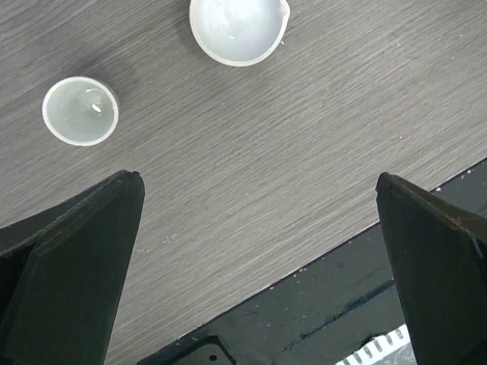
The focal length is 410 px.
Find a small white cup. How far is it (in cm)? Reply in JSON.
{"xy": [79, 107], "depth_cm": 27.1}
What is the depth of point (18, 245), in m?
0.079
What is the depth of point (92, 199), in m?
0.110
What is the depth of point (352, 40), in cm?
30.9
